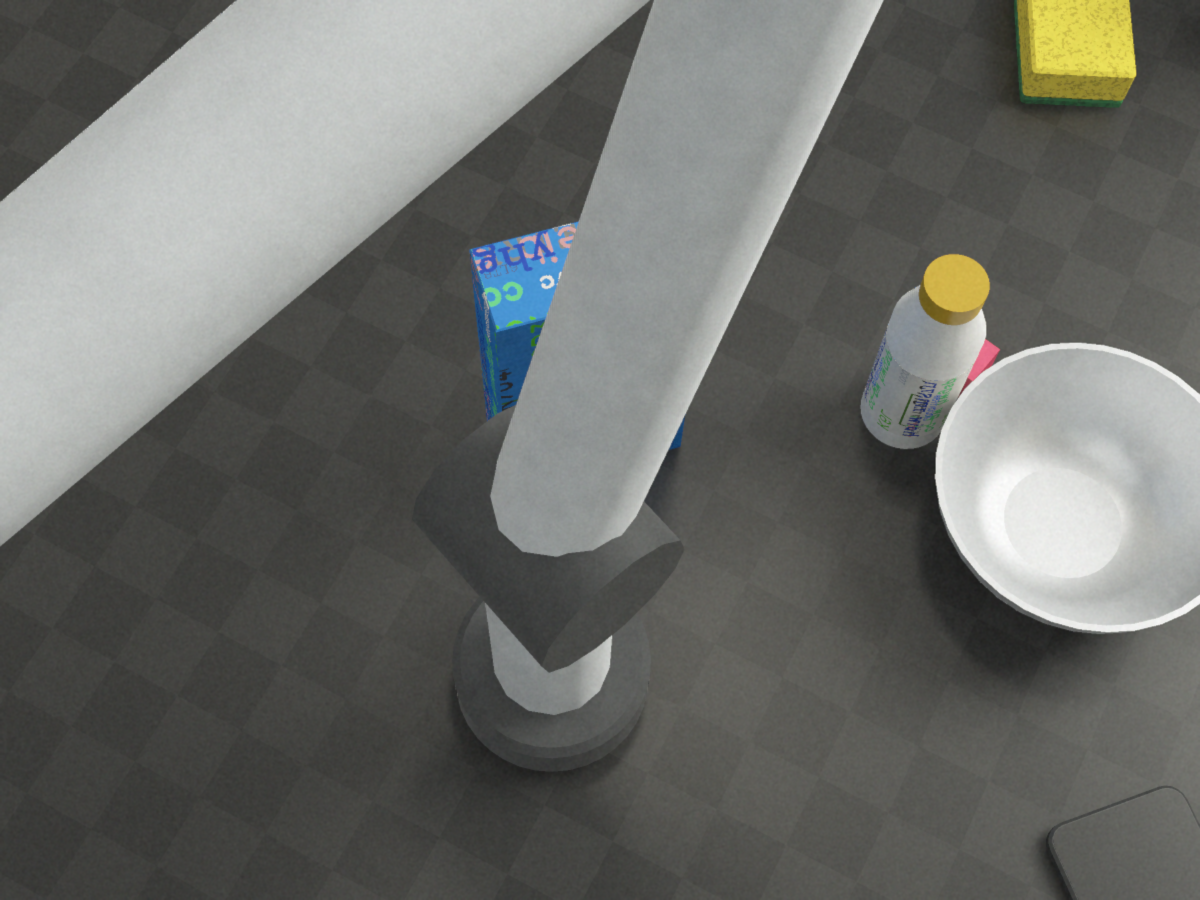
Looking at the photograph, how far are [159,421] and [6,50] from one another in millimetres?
259

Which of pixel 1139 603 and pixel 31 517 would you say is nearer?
pixel 31 517

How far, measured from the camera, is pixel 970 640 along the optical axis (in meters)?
0.86

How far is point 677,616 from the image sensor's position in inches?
33.99

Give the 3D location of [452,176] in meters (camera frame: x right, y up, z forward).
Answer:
(-0.082, 0.153, 0.965)

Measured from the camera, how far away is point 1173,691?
2.796 ft

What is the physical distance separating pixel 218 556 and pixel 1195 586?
1.578 ft

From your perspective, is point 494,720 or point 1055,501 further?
point 1055,501

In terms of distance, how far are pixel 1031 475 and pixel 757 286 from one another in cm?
17.8

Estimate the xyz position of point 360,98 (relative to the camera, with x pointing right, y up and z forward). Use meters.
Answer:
(-0.048, 0.070, 0.345)

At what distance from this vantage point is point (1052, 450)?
2.943 ft

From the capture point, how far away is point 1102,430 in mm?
891

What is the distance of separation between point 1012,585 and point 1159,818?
0.13 meters

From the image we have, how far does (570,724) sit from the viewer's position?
804 millimetres

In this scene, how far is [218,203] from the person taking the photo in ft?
1.14

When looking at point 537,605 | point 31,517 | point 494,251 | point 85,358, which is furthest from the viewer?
point 494,251

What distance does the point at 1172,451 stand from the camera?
34.44 inches
